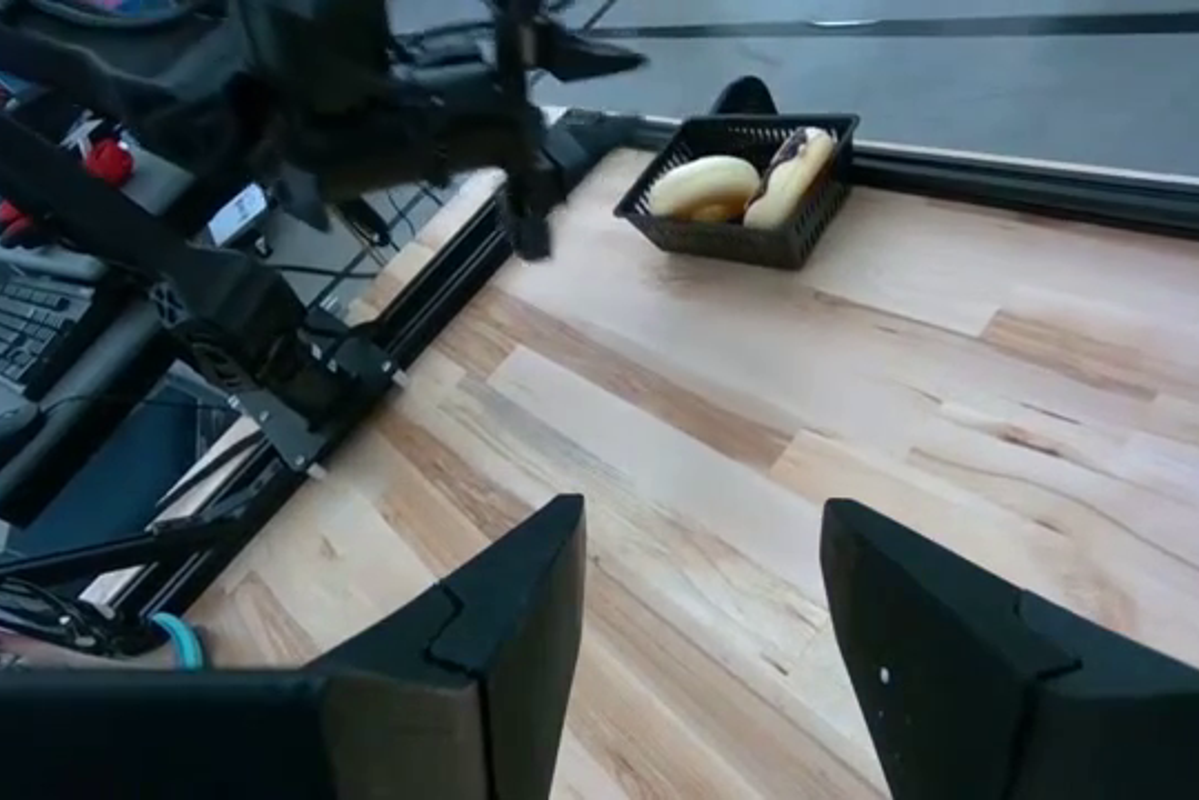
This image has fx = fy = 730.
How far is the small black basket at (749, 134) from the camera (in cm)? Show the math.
True size ≈ 16.4 cm
Opposite edges: (629, 192), (847, 192)
Size in pixels = 847 - 629 = 218 px
Distance = focal length × true size / size in pixels = 730 × 16.4 / 218 = 54.9 cm
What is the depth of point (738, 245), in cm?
51.9
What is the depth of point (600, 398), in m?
0.523
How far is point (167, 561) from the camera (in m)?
0.617
